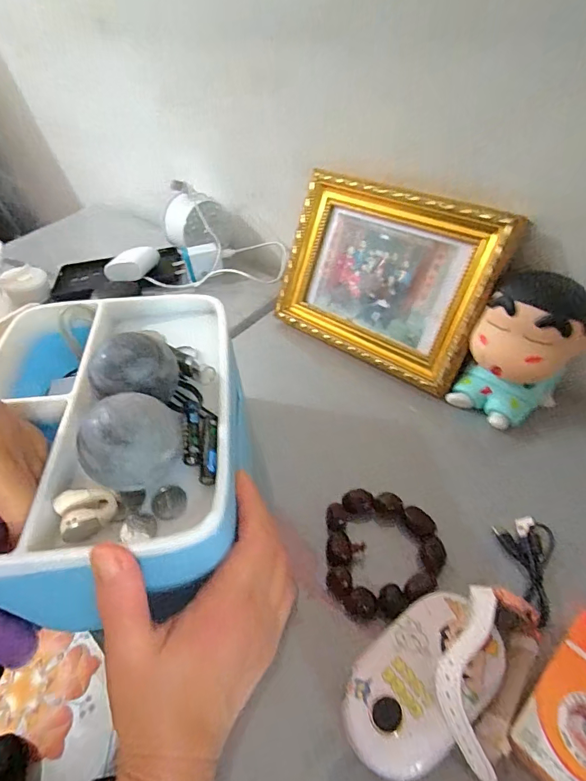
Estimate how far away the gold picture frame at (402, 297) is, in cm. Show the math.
Opposite edges: (299, 218), (483, 310)
Physical size ≈ 19.6 cm
Apparent size = √((483 - 299)² + (310 - 218)²) = 206 px
Focal length ≈ 420 px
Distance from the camera = focal length × physical size / apparent size = 420 × 19.6 / 206 = 40.0 cm
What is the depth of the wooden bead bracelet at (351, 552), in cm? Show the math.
Opposite edges: (385, 492), (385, 622)
Physical size ≈ 9.0 cm
Apparent size = 622 - 492 = 130 px
Distance from the camera = focal length × physical size / apparent size = 420 × 9.0 / 130 = 29.1 cm
